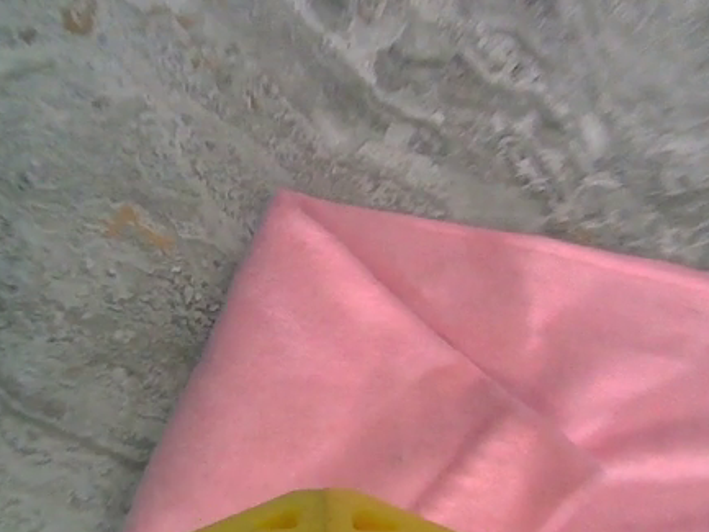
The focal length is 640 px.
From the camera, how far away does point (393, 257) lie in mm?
142

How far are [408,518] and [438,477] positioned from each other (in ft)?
0.205

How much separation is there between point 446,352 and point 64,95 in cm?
9.9

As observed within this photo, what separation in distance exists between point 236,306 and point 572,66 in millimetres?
96

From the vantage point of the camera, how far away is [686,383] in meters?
0.151

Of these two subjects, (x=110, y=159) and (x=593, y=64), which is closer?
(x=110, y=159)

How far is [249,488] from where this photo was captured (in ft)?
0.430

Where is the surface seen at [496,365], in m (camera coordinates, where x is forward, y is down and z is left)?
(0.144, 0.022, -0.031)

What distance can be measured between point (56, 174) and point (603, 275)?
0.403 ft

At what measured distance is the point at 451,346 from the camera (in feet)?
0.468

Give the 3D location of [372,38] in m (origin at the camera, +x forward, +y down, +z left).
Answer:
(0.147, -0.051, -0.004)

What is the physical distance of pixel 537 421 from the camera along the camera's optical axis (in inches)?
5.68

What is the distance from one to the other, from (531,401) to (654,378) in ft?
0.099

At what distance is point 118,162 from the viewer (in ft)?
0.439

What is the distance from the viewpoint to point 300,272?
0.454 ft

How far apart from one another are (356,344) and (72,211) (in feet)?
0.217

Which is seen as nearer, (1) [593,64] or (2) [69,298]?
(2) [69,298]

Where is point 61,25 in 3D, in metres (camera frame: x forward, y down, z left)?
(0.135, -0.052, 0.063)

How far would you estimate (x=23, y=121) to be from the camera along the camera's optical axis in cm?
13.1

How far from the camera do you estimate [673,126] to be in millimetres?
158

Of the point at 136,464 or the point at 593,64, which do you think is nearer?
the point at 136,464
